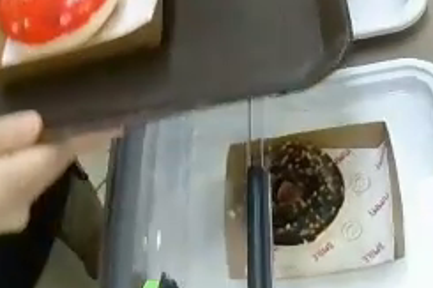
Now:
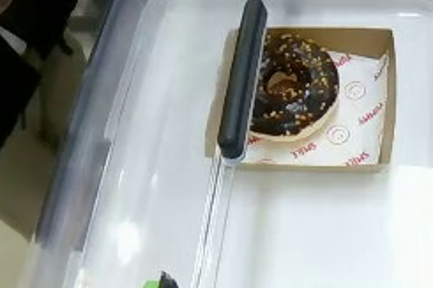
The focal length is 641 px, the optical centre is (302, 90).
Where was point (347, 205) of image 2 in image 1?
out of view
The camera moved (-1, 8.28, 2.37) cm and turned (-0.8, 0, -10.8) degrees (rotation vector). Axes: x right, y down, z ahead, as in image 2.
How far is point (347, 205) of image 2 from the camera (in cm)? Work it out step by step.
In image 1: out of view, so can't triangulate
Depth by eye ≈ 47.4 cm
